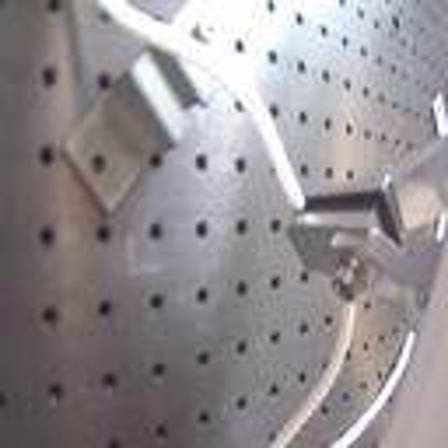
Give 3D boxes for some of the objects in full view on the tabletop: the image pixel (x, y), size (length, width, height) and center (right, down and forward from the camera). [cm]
1. silver metal bracket: [145, 113], [5.2, 2.9, 2.8], [-3.4, -3.0, 14.1] cm

